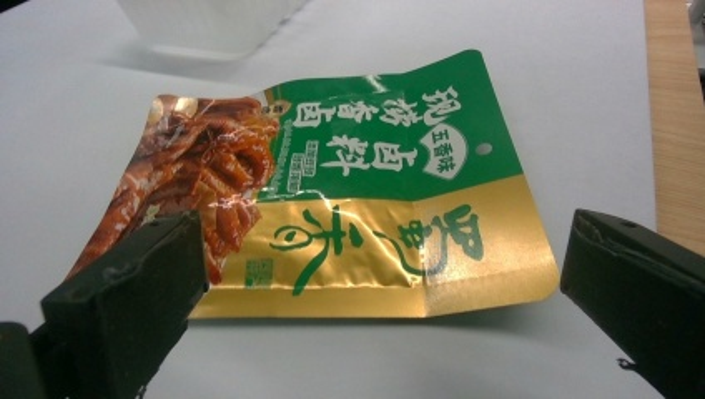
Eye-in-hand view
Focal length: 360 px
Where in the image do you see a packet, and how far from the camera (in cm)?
(348,192), 18.8 cm
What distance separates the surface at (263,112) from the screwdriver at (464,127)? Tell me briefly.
I can't see the screwdriver here.
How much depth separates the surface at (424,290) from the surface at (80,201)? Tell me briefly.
The extra depth of the surface at (80,201) over the surface at (424,290) is 7.1 cm.
